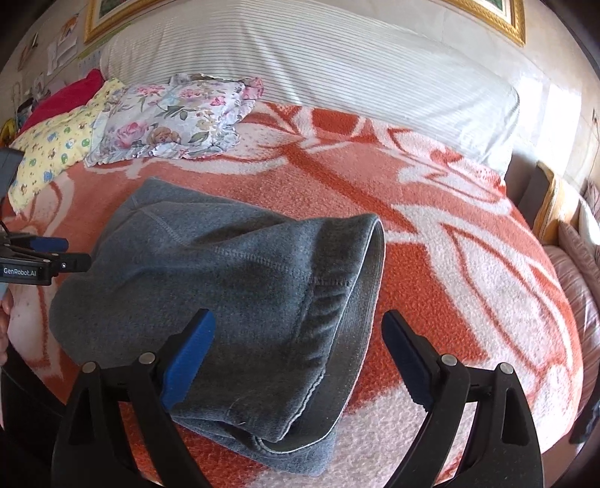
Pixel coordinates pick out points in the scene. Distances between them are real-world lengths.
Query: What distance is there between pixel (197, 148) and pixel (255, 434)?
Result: roughly 47.3 cm
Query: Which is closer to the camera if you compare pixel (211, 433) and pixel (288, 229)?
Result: Looks like pixel (211, 433).
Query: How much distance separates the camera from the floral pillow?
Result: Approximately 38.7 cm.
